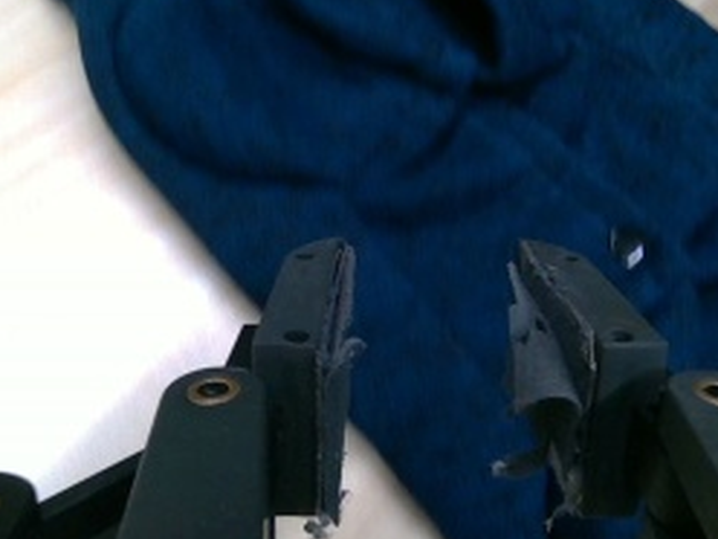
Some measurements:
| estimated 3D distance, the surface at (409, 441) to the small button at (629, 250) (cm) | 8 |
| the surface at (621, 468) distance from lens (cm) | 8 |
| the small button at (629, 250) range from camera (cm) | 18 |
